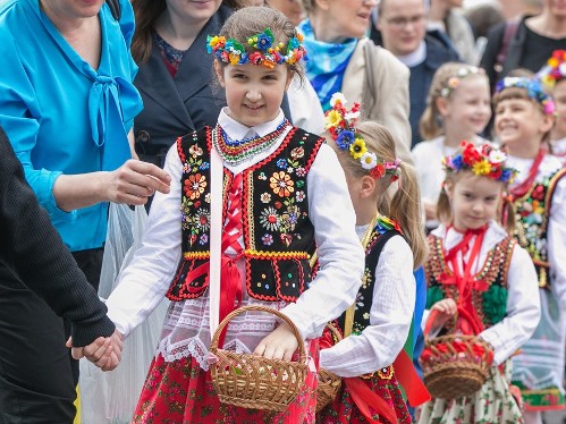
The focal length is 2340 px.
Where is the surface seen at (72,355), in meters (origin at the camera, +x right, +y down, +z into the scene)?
(-0.63, 0.43, 6.97)

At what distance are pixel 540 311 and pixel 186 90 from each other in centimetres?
217

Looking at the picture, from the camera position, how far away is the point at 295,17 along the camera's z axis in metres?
11.4

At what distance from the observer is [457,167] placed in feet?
31.3

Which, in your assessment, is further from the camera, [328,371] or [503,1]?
[503,1]

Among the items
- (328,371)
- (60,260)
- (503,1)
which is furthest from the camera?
(503,1)

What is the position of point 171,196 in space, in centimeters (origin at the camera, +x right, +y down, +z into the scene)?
(-34, -5, 716)

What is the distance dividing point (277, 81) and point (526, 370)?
12.0 ft

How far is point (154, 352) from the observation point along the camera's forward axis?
7903 mm

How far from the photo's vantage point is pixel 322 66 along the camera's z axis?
997 centimetres

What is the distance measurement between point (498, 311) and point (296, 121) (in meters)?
1.39

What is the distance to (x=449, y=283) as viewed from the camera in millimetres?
9499

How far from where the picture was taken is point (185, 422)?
270 inches

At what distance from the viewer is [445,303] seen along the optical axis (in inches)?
363

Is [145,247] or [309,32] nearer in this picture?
[145,247]

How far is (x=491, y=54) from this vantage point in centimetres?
1320

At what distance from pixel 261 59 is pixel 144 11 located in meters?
1.54

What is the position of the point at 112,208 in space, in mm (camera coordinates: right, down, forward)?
(-561, -13, 7725)

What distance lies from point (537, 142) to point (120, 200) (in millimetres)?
4540

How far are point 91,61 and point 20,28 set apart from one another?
0.35 m

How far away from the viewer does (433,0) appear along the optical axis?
14.5m

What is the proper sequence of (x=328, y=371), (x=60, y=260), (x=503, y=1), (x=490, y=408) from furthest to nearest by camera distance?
(x=503, y=1) → (x=490, y=408) → (x=328, y=371) → (x=60, y=260)
